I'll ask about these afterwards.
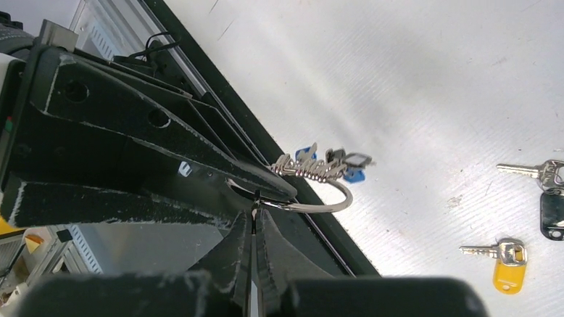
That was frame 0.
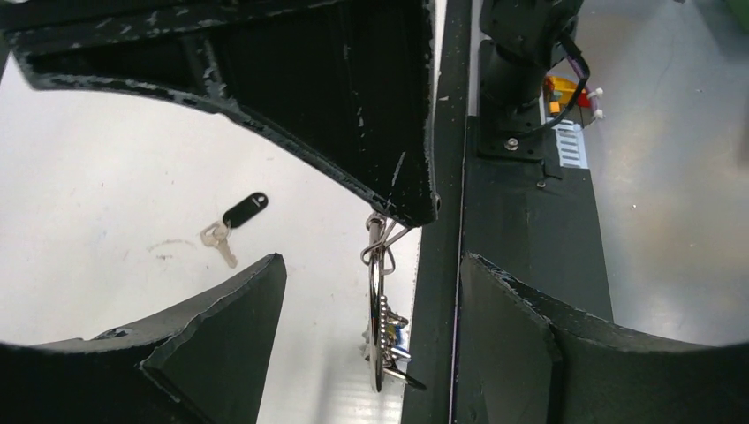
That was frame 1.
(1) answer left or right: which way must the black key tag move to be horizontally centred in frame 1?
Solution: Right.
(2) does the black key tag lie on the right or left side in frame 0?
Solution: Right.
